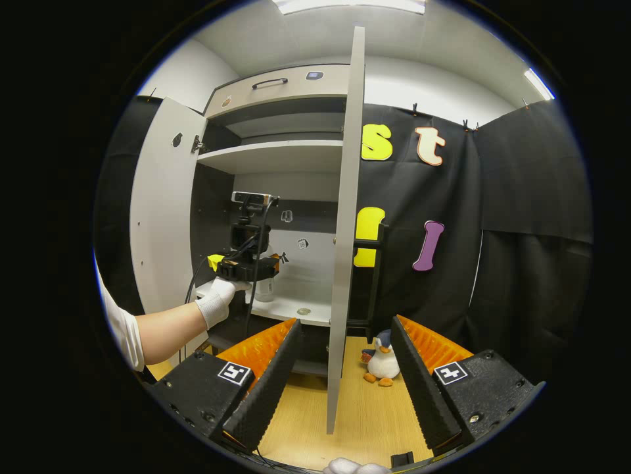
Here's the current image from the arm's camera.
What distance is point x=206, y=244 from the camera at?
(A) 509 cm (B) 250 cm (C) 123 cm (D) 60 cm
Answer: (D) 60 cm
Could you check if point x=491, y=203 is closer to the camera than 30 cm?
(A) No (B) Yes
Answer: (A) No
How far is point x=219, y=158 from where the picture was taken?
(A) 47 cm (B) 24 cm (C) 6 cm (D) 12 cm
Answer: (A) 47 cm
